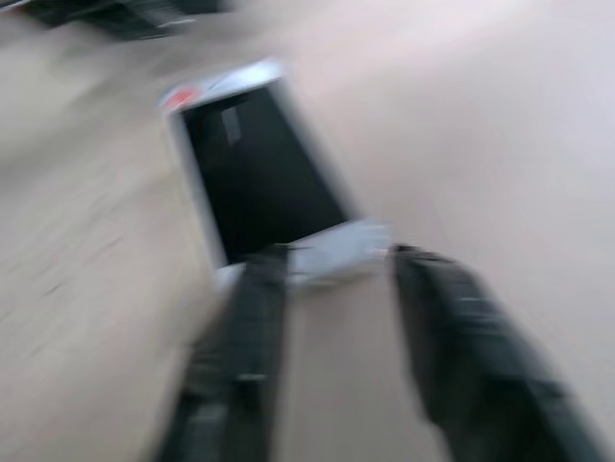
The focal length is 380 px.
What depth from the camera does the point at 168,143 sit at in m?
0.165

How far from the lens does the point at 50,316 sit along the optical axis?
4.89 inches

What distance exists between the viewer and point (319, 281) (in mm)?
117

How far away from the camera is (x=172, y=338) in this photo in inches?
4.60

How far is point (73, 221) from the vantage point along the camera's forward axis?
146mm

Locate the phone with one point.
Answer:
(260,164)

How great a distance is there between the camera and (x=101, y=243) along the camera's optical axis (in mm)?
140

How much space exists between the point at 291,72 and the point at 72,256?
4.89 inches

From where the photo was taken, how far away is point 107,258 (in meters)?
0.136

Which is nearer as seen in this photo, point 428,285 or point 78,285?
point 428,285

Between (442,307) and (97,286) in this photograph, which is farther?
(97,286)

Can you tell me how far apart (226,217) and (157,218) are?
2.8cm

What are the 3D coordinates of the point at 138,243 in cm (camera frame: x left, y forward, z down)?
(6.0, 13.8, 0.5)

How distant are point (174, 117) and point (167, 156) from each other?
2.2 centimetres

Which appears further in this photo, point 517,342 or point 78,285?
point 78,285

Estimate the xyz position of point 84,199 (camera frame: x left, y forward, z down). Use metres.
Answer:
(0.088, 0.151, -0.012)

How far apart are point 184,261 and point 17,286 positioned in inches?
2.35

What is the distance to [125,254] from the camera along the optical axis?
0.446ft
